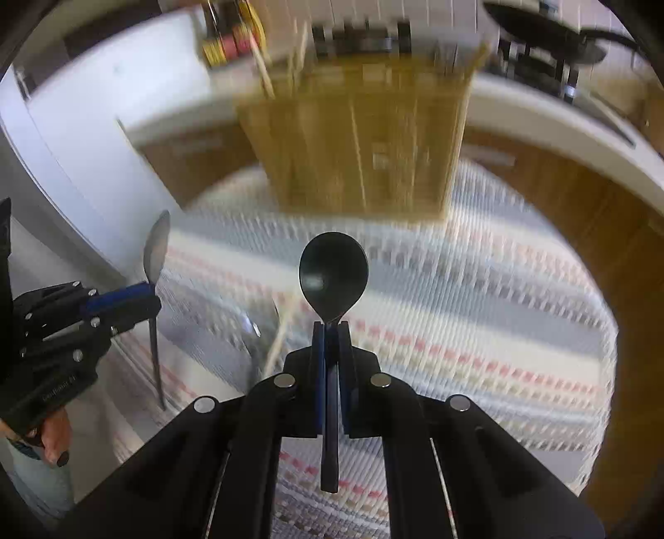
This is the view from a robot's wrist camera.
Quick one: the point at 137,338 or the point at 530,173, which is farther out from the camera?
point at 530,173
I want to know how far the point at 220,243 is from the camera. (in centimeters) Roughly is fine.
28
Given the point at 236,75 and the point at 512,141, return the one farther from the camera.
point at 236,75
How far into the scene is the point at 396,129, counting from the camera? (in centimeters) Roughly is fine.
16
What's the camera's distance to the point at 425,161? (in centimeters) Roughly is fine.
18
Find the distance between the point at 236,75 and the point at 220,243. (in centimeters) Roughly is fine.
38
